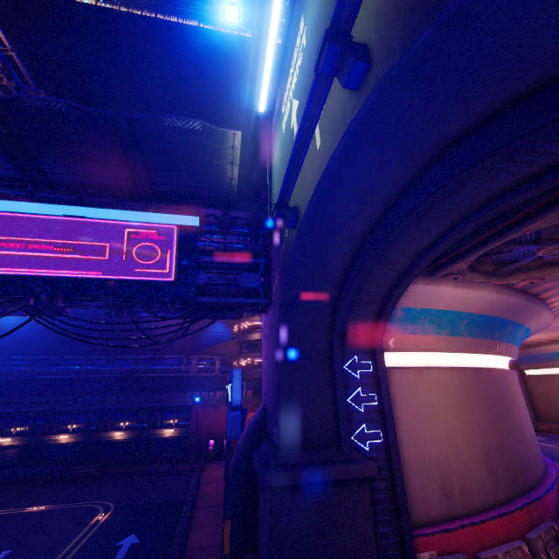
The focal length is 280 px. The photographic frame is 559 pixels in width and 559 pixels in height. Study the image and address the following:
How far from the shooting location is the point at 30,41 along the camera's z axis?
54875 millimetres

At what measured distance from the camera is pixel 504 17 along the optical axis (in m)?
3.31

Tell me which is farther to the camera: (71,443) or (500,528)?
(71,443)

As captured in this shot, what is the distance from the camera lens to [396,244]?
31.9 feet

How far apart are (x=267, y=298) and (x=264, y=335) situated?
2862 mm

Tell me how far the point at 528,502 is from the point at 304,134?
64.8ft

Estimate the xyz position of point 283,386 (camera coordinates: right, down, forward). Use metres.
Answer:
(0.17, 4.59, 11.99)

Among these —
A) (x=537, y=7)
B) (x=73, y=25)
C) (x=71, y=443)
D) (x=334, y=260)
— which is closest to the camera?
(x=537, y=7)

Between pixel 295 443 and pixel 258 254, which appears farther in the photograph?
pixel 258 254

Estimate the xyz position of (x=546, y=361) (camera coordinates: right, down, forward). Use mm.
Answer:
(37233, 11395, 39000)

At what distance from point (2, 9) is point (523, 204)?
89.8m

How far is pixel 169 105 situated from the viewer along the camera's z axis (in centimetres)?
6338

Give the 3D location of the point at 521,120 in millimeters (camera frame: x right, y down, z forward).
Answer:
(4222, -2772, 4887)

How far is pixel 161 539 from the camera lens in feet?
46.6

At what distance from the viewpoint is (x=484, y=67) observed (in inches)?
166

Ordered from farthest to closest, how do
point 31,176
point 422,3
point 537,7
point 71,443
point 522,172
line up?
point 71,443 > point 31,176 > point 522,172 > point 422,3 > point 537,7

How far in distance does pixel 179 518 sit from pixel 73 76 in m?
80.4

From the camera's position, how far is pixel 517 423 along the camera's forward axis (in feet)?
55.5

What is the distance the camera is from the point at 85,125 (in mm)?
9945

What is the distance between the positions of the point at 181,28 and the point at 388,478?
8445 cm

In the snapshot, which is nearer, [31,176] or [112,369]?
[31,176]

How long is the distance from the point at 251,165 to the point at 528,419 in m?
25.3

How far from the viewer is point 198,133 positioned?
1035 centimetres
